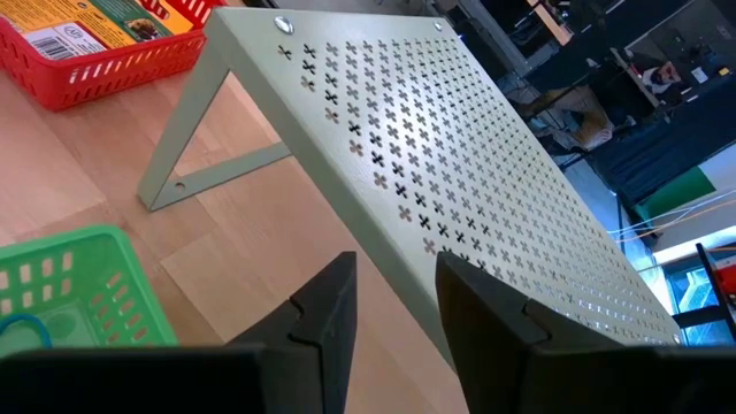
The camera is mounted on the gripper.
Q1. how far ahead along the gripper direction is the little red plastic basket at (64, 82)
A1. That'd be 13 cm.

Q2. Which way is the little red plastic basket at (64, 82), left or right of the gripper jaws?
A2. My answer: left.

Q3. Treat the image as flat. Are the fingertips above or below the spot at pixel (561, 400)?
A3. In the image, the fingertips are above the spot at pixel (561, 400).

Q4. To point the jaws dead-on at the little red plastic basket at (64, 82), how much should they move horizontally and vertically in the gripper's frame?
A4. Move 18 cm to the left and 5 cm up.

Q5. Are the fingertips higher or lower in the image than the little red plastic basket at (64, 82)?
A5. The fingertips are lower in the image.

